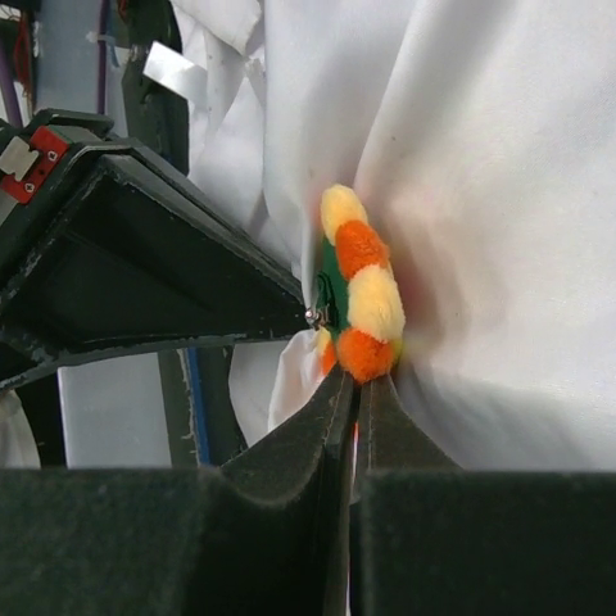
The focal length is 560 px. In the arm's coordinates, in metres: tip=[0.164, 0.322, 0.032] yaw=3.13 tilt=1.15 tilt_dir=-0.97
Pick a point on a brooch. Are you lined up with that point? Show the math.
Brooch: pixel (361, 302)
Where the gripper would land if lowered vertically: (408, 369)
Offset right in the picture ≈ 0.013 m (measured in the arm's xy plane; from this camera angle, the point appears left of the landing spot)
Offset up in the picture ≈ 0.020 m
Picture right, in the arm's axes = (cos(yaw), sin(yaw)) = (cos(3.13), sin(3.13)) = (-1.000, 0.012)
Picture up, in the arm's axes = (-sin(yaw), cos(yaw)) = (-0.012, -1.000)
Move = offset right × picture right + offset up × picture up = 0.013 × (-1.000, 0.012) + 0.020 × (-0.012, -1.000) = (-0.013, -0.020) m
New position = tip + move = (0.164, 0.322) + (-0.013, -0.020) = (0.151, 0.302) m
Distance to move = √((-0.013)² + (-0.020)²) = 0.024 m
Lined up (within 0.02 m)? 0.024 ≥ 0.02, so no
